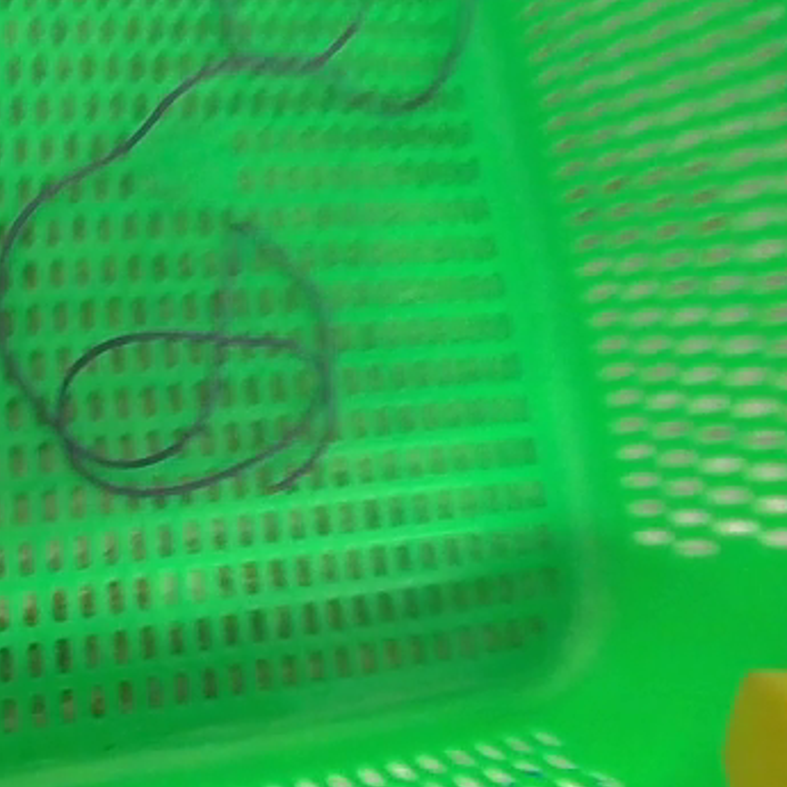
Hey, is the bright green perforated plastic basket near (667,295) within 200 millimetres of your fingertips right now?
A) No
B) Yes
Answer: B
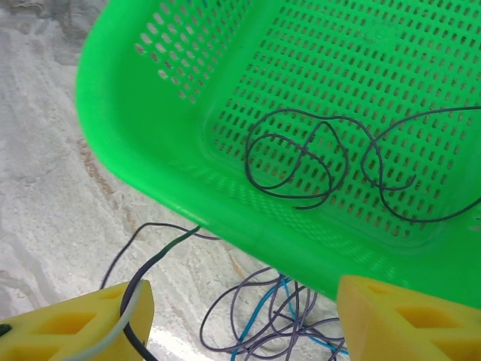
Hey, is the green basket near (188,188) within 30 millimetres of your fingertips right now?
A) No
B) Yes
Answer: A
